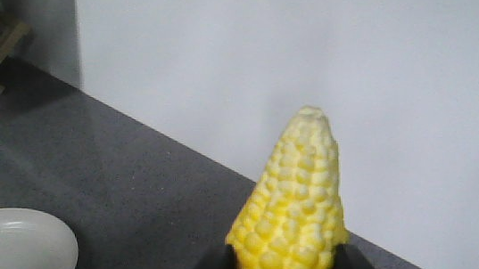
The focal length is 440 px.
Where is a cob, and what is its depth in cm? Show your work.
Location: (286, 232)
Opposite edges: (235, 249), (333, 254)
Size in the image = √((333 − 235)² + (254 − 249)²) = 98 px
Actual size ≈ 2.4 cm
Depth = focal length × actual size / size in the image = 440 × 2.4 / 98 = 10.8 cm
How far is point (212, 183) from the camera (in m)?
0.70
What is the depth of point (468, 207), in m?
0.51
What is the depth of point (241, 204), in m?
0.67
